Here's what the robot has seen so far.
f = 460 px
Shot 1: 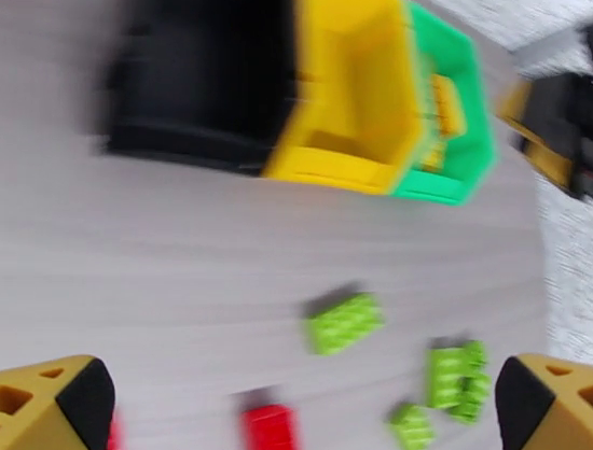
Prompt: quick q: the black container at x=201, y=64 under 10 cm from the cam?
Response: No.

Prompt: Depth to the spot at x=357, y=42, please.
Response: 41 cm.

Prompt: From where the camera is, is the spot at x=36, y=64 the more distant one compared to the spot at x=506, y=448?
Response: Yes.

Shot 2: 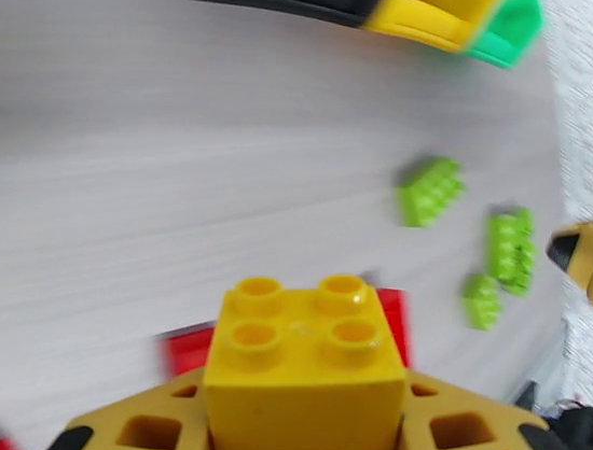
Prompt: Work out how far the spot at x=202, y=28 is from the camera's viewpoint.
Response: 21 cm.

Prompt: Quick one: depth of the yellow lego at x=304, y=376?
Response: 6 cm.

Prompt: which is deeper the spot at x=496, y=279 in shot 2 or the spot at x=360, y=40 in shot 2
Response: The spot at x=496, y=279 in shot 2.

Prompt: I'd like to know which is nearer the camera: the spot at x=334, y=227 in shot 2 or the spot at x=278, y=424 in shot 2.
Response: The spot at x=278, y=424 in shot 2.

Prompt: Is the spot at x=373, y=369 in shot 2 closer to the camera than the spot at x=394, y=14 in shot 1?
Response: Yes.

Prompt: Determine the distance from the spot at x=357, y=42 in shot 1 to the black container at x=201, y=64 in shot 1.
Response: 16 cm.

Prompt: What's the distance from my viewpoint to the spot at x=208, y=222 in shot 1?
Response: 32 cm.

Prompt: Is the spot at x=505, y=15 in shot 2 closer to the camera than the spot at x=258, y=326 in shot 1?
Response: No.

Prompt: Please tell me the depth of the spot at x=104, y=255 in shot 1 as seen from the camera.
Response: 27 cm.

